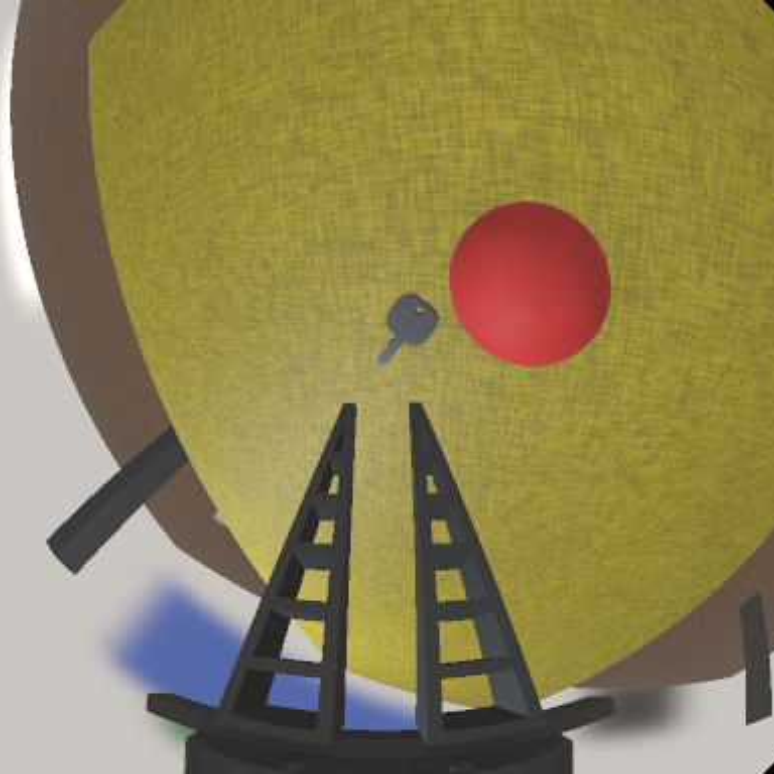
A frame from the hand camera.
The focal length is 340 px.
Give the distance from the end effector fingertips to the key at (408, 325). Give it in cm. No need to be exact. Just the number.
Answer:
5
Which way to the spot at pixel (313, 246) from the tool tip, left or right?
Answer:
left
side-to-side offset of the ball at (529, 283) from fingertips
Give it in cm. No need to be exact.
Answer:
right: 4
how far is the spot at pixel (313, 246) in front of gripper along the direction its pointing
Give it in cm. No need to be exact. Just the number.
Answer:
8
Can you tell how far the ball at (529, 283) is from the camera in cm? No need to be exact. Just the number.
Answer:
8
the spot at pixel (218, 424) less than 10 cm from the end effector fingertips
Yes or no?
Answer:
no
